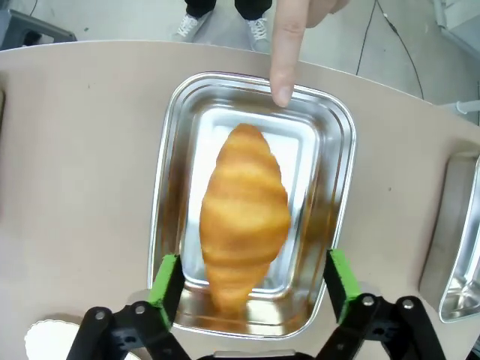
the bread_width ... 2.5 in.
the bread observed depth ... 6.8 in.
